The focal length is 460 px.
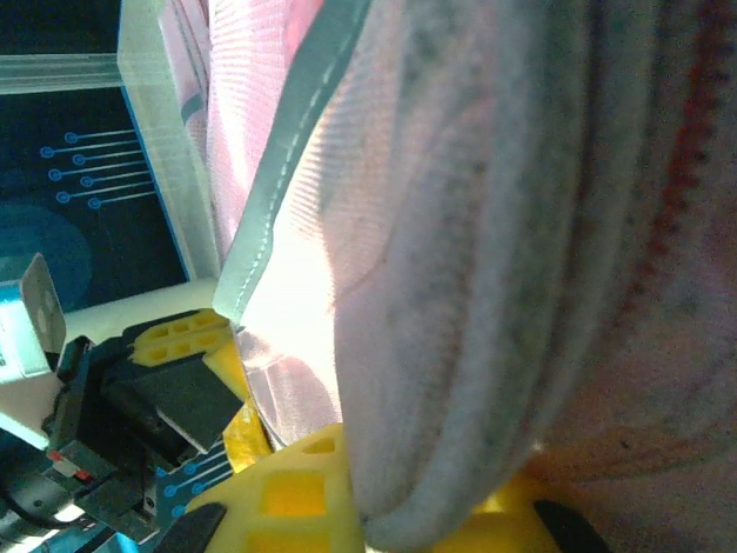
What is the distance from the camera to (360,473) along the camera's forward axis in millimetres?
69

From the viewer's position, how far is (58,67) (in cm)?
71.1

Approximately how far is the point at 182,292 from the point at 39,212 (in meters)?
0.320

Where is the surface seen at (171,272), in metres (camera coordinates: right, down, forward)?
(-0.337, -0.007, 0.786)

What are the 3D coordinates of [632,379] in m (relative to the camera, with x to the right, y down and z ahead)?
(0.036, 0.014, 0.061)

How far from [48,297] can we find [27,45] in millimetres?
686

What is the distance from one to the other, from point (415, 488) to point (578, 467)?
0.080 ft

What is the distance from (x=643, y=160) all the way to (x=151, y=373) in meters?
0.206

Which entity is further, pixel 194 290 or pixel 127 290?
pixel 127 290

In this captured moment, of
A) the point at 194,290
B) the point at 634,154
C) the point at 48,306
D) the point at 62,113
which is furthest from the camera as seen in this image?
the point at 62,113

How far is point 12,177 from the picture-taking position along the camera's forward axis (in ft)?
2.254

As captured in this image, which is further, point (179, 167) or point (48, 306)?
point (179, 167)

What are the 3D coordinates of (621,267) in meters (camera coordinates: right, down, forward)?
(0.033, -0.001, 0.059)

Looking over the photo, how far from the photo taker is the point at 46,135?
0.713 m

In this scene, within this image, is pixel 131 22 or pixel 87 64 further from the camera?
pixel 87 64

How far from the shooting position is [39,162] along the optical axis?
0.705m

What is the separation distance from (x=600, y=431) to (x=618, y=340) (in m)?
0.014

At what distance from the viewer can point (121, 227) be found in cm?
75.4

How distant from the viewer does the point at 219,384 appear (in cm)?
21.9

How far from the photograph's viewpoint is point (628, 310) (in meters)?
0.061

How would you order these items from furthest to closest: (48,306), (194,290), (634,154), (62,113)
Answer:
(62,113), (194,290), (48,306), (634,154)

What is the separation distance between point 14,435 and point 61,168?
645mm

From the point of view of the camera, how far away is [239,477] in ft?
0.229
